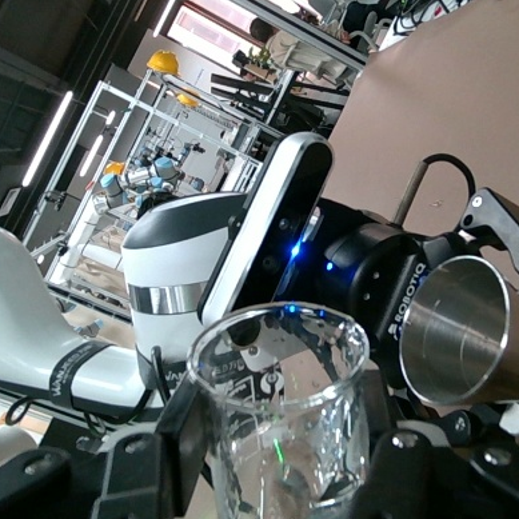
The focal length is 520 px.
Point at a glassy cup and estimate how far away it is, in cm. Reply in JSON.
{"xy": [279, 366], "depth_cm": 16.3}
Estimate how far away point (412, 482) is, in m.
0.10
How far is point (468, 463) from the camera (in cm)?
10.9
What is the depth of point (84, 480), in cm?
10.9
